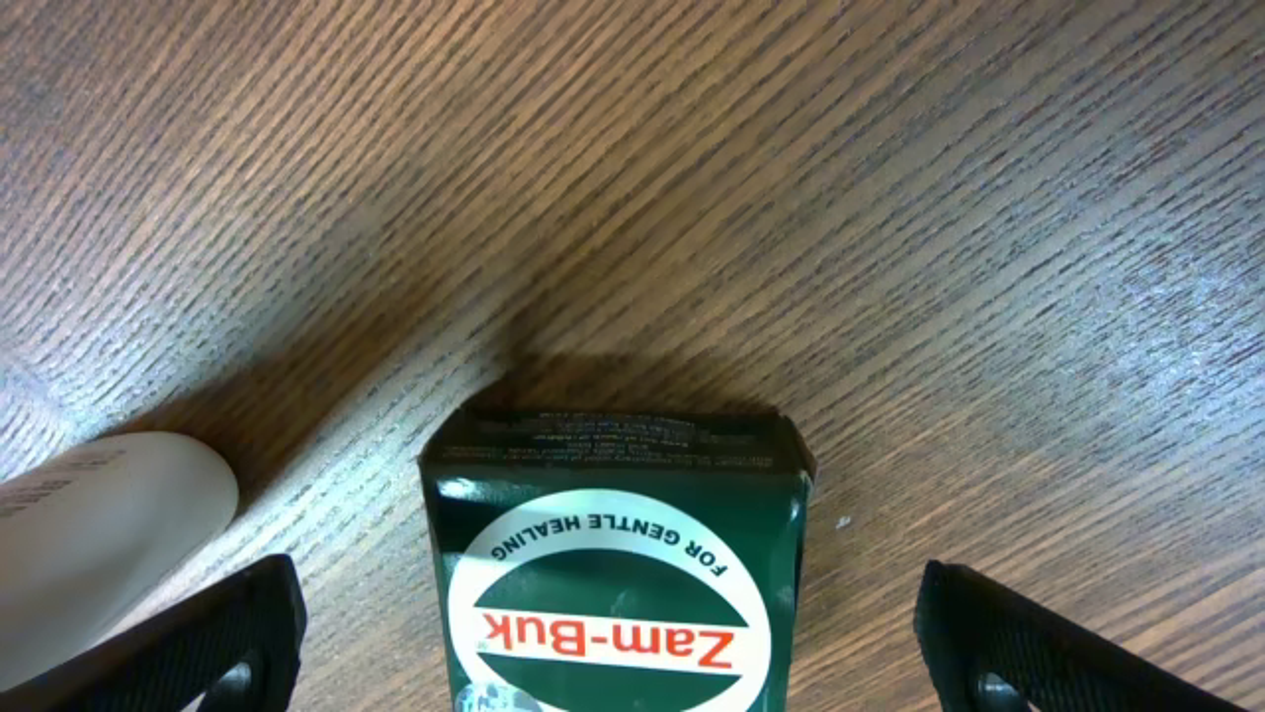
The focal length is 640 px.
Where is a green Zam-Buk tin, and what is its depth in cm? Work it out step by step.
Pixel: (617, 521)
Opposite edges: (435, 560), (799, 560)
Apparent size = 799 - 435 = 364 px
Real size ≈ 6.1 cm
Depth = focal length * real size / apparent size = 640 * 6.1 / 364 = 10.7 cm
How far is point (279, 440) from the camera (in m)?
0.136
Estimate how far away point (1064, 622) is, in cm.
7.2
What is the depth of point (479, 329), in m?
0.127
